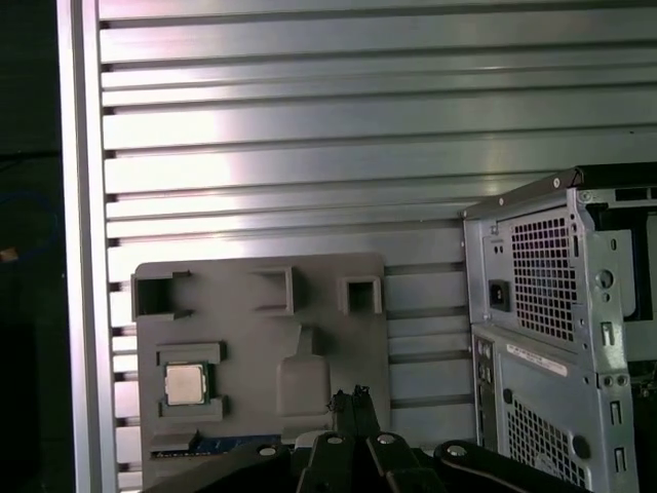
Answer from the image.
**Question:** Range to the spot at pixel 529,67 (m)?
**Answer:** 0.378 m

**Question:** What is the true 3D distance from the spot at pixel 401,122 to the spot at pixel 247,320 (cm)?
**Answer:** 22.7 cm

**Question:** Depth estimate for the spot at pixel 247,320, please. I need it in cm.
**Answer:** 35.6 cm

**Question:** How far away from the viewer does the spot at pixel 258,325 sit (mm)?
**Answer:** 356 mm

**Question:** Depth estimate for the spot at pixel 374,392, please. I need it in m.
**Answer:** 0.358 m

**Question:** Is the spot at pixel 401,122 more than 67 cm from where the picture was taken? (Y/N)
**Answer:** N

